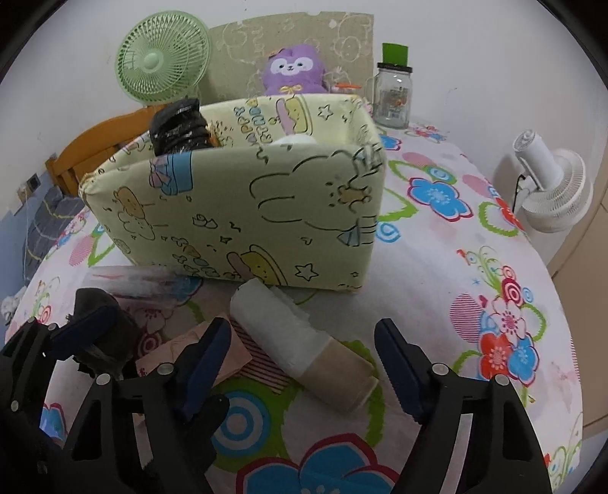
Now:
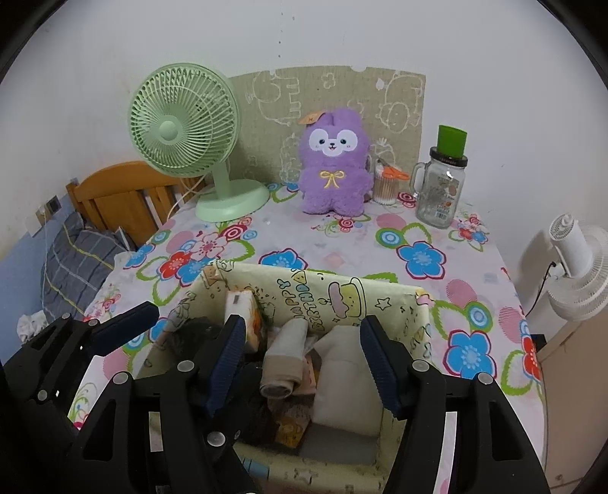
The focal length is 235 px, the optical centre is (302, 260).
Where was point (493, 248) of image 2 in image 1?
[451, 144]
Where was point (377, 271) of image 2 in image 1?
hidden
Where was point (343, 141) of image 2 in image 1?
[300, 64]
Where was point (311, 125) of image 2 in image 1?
[272, 57]
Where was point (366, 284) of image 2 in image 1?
[307, 96]
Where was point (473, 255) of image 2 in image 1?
[430, 144]
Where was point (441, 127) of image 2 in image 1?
[384, 44]
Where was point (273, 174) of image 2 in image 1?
hidden
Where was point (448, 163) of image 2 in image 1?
[394, 69]
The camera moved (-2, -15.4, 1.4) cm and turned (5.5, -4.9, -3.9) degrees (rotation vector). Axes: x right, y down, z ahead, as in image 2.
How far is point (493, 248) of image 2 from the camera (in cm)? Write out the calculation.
Same point in image 1: (451, 144)
Lens distortion: too large to triangulate
Estimated depth ≈ 33.5 cm
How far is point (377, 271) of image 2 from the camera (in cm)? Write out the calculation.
Same point in image 1: hidden, so can't triangulate
Estimated depth ≈ 32.2 cm
